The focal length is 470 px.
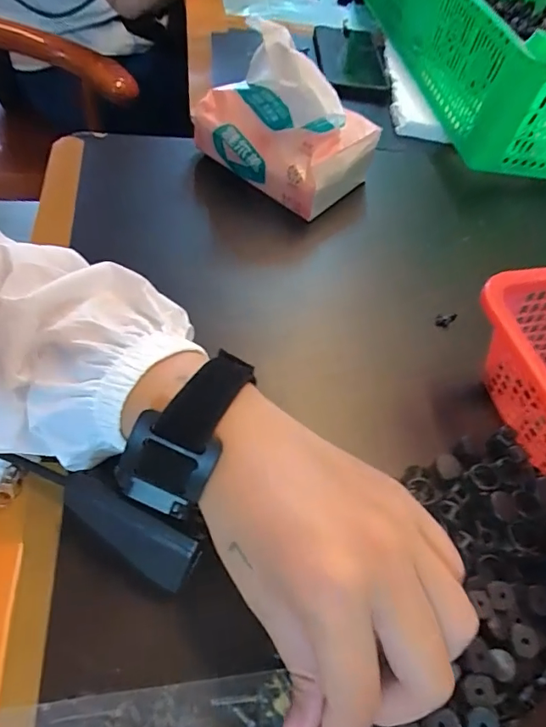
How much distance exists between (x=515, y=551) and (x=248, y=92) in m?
0.400

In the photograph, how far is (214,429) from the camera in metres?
0.194

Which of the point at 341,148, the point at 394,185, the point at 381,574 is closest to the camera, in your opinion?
the point at 381,574

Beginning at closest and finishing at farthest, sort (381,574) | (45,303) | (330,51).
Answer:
(381,574) < (45,303) < (330,51)

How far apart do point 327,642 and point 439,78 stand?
588 millimetres

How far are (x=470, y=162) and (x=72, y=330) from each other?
42.7cm

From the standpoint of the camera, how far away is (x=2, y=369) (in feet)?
0.753

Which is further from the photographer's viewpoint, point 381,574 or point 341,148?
point 341,148

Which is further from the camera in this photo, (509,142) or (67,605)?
(509,142)

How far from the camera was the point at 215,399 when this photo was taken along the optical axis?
0.203 meters

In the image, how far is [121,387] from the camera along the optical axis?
20.9 centimetres

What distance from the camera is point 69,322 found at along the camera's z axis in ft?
0.715

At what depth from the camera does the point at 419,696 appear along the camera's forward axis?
161 mm

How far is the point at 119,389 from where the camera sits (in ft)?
0.685

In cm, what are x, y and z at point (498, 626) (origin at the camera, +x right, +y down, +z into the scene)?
(10.7, 12.5, 22.1)

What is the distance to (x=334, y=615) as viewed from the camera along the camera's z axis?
0.154 meters

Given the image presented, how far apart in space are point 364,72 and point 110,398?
64.0 centimetres

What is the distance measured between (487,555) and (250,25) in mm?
677

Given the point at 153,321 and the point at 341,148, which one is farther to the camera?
the point at 341,148

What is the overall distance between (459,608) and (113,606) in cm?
16.8

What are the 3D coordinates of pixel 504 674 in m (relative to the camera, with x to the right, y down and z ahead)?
(0.103, 0.138, 0.206)

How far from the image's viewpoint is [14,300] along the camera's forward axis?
0.218m

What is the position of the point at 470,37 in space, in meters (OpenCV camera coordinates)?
(0.197, -0.325, 0.472)
